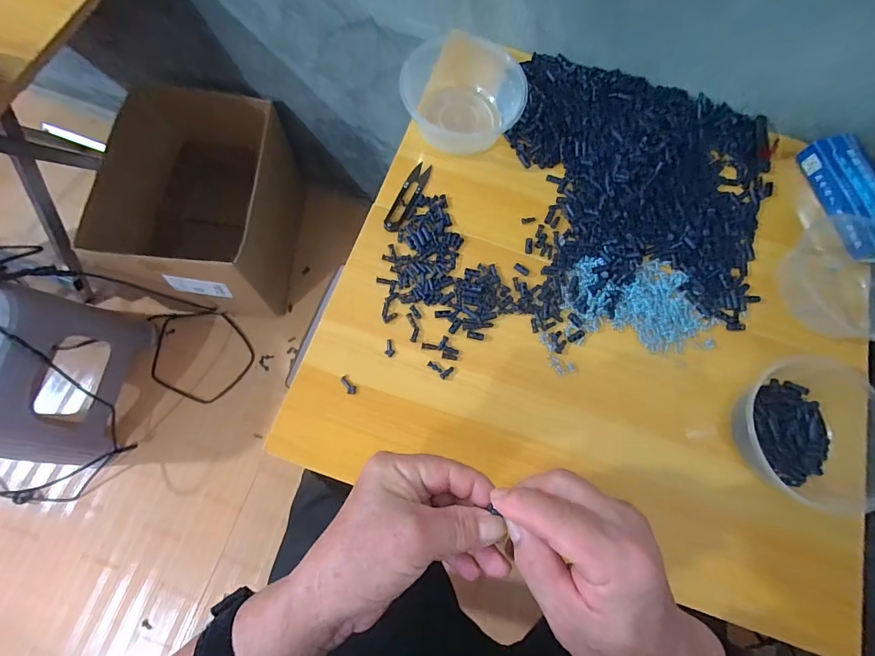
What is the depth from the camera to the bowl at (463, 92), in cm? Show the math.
Opposite edges: (399, 90), (528, 90)
Actual size across the view ≈ 15.2 cm
Apparent size = 528 - 399 = 129 px
Focal length ≈ 420 px
Depth = focal length · actual size / apparent size = 420 · 15.2 / 129 = 49.5 cm
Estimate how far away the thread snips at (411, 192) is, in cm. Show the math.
Opposite edges: (423, 162), (386, 230)
Actual size across the view ≈ 9.0 cm
Apparent size = √((423 - 386)² + (230 - 162)²) = 77 px
Depth = focal length · actual size / apparent size = 420 · 9.0 / 77 = 49.1 cm
